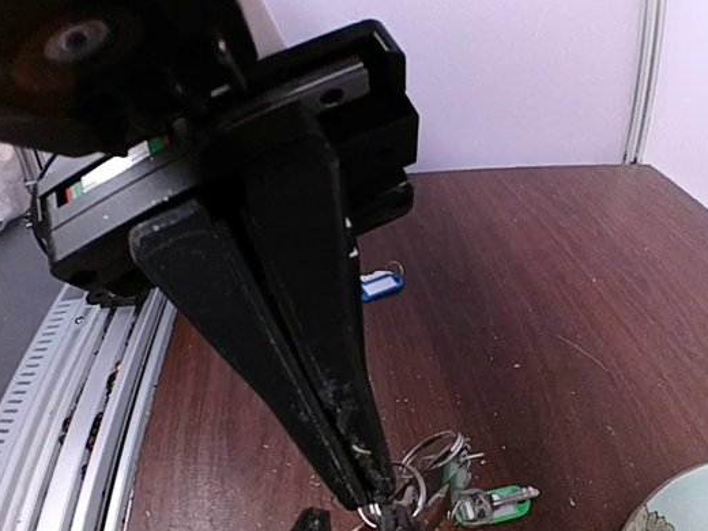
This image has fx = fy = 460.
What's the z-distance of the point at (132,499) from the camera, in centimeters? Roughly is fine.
It's about 26 centimeters away.
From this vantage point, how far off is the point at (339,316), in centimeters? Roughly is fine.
9 centimeters.
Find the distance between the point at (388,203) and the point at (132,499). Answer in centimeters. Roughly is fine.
Straight line: 26 centimeters.
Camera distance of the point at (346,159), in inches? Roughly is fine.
I'd estimate 5 inches.
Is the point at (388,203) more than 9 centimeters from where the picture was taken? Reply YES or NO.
YES.
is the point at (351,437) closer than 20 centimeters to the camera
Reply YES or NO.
YES.
